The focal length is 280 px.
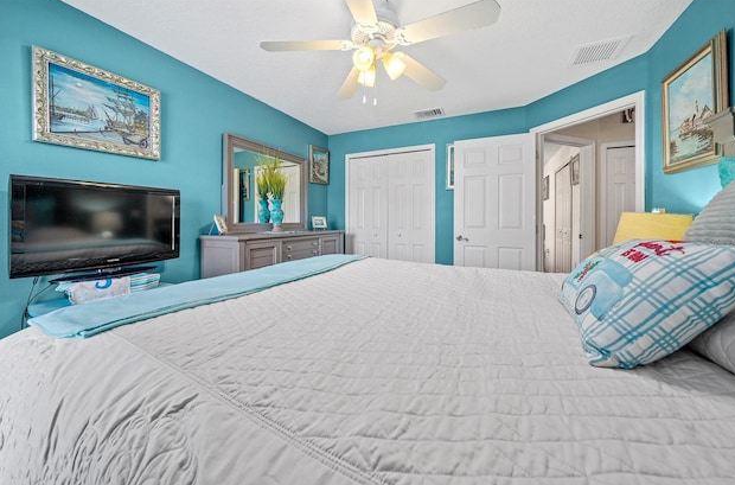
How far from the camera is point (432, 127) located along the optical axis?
381cm

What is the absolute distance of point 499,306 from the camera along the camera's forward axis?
1028 millimetres

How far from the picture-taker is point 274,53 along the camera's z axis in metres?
2.33

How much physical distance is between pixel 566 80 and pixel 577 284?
2824 millimetres

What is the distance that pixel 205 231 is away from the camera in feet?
8.97

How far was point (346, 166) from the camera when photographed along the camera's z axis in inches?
172

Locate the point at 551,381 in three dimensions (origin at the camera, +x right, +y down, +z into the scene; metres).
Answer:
(0.36, 0.27, 0.54)

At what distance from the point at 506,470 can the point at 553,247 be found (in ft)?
18.3

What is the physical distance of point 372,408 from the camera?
18.7 inches

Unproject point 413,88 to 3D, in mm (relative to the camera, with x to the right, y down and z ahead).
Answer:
(472, -1576, 2893)

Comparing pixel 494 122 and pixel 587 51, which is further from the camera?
pixel 494 122

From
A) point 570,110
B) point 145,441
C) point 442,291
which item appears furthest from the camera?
point 570,110

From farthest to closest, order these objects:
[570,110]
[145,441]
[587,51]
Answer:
[570,110]
[587,51]
[145,441]

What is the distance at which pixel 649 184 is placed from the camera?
223cm

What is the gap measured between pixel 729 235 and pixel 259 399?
123 cm

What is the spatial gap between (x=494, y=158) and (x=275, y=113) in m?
2.66

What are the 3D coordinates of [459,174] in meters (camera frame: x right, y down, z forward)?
(1.12, -0.82, 3.43)

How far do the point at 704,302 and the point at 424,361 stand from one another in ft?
1.76

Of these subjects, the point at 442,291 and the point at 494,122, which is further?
the point at 494,122

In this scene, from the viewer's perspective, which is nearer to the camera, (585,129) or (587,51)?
(587,51)

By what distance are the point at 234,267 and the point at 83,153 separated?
1244 mm

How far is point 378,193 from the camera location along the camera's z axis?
13.7 feet

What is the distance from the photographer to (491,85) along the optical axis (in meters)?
2.87
